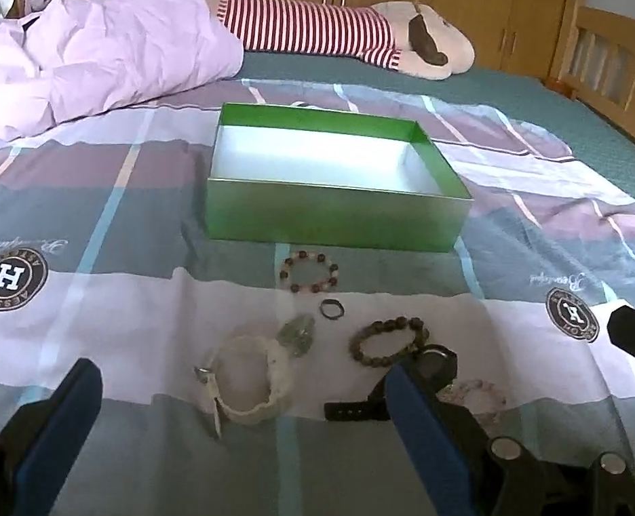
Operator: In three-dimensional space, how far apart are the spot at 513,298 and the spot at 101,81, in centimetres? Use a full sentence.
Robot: A straight line from the spot at 513,298 to the spot at 101,81 would be 66.4 centimetres long.
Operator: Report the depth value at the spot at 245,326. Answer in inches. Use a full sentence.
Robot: The spot at 245,326 lies at roughly 13.1 inches from the camera.
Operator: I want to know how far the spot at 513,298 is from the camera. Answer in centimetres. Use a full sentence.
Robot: The camera sees the spot at 513,298 at a depth of 41.7 centimetres.
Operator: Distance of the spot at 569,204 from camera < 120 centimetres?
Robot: yes
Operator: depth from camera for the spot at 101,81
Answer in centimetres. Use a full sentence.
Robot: From the viewpoint of this photo, the spot at 101,81 is 56.5 centimetres away.
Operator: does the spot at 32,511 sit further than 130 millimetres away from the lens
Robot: no
